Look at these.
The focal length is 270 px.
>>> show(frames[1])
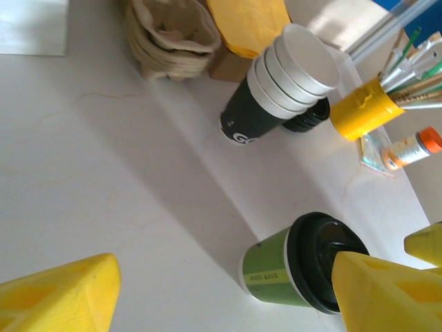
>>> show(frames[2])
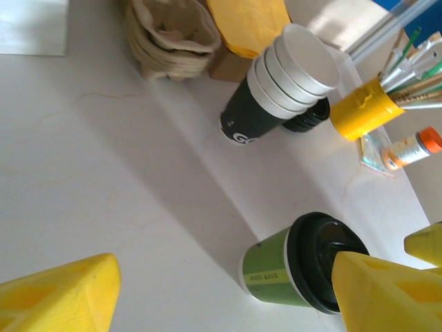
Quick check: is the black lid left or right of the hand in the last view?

right

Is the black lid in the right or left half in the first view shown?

right

